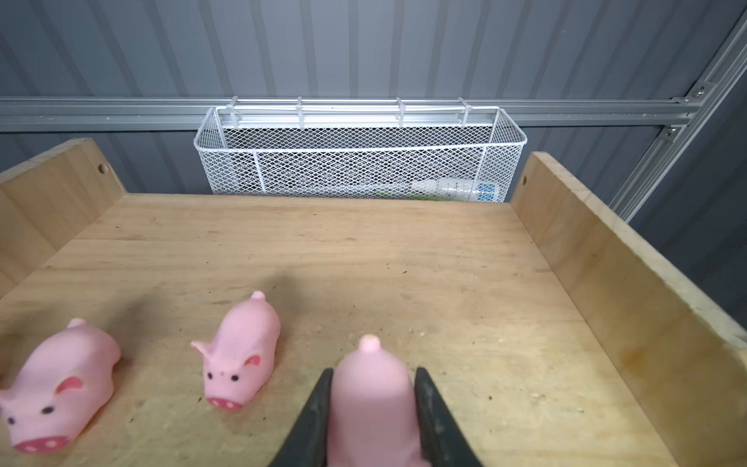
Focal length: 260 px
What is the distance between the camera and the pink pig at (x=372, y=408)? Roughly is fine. The pink pig at (x=372, y=408) sits about 75 millimetres away.
